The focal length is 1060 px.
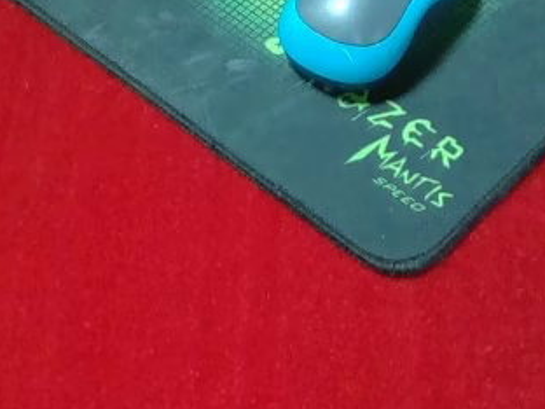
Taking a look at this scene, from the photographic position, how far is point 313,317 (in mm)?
391

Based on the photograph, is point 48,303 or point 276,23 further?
point 276,23

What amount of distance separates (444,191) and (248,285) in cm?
8.6

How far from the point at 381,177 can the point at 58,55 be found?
151 mm

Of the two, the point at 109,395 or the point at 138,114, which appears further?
the point at 138,114

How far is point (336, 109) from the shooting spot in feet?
1.457

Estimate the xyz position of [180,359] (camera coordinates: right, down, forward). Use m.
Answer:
(-0.033, 0.056, 0.380)

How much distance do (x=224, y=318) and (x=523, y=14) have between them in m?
0.194

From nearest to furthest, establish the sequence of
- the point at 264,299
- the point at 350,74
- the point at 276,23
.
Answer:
the point at 264,299, the point at 350,74, the point at 276,23

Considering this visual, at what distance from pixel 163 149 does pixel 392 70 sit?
98mm

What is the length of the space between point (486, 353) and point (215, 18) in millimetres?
190

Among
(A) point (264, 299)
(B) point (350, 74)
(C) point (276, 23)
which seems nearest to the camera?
(A) point (264, 299)

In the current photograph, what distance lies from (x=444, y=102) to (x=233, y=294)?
0.406 ft

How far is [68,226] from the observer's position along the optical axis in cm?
41.2

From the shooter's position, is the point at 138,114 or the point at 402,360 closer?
the point at 402,360

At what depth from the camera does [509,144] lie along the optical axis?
1.428 ft

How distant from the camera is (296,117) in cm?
44.1

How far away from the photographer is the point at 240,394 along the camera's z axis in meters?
0.373

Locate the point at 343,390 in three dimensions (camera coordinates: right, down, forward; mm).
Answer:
(25, 66, 375)

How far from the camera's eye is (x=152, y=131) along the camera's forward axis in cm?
44.0

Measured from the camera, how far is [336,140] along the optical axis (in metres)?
0.435

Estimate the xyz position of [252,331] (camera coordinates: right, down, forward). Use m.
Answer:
(-0.007, 0.046, 0.387)

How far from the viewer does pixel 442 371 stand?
380mm
